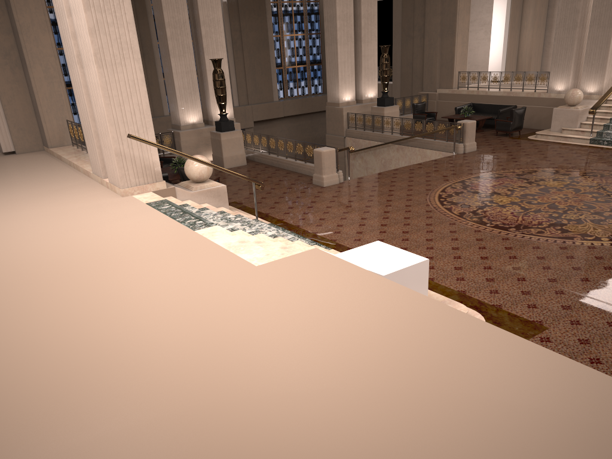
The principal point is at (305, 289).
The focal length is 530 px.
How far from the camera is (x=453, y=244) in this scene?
829 cm

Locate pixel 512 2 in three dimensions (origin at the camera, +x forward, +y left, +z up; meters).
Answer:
(21.20, -8.31, 11.59)

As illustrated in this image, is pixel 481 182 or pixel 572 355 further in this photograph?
pixel 481 182

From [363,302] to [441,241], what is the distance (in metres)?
4.38

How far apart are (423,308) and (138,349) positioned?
2299 mm

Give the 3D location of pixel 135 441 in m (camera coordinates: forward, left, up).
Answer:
(3.08, 1.00, -0.89)

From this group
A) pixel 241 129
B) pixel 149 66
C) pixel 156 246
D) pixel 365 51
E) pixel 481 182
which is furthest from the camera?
pixel 241 129

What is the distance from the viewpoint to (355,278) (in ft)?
16.4

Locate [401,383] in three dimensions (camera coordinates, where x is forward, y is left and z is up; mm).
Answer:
(3442, -623, -611)

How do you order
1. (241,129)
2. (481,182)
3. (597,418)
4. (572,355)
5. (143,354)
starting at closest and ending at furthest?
(597,418), (143,354), (572,355), (481,182), (241,129)

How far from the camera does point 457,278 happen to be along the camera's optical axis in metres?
7.16

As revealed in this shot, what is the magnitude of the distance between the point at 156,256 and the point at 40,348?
77.0 inches

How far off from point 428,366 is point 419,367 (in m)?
0.06

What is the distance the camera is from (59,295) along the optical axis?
16.6ft

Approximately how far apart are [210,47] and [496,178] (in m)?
8.77

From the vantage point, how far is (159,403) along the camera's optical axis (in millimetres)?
3412

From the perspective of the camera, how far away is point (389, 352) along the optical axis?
379 centimetres

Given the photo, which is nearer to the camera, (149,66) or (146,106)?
(146,106)

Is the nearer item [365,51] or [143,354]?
[143,354]

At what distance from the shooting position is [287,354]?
3.85 m

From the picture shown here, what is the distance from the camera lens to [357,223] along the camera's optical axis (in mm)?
9528

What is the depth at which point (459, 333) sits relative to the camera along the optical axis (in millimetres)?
3970

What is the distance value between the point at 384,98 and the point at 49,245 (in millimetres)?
13471
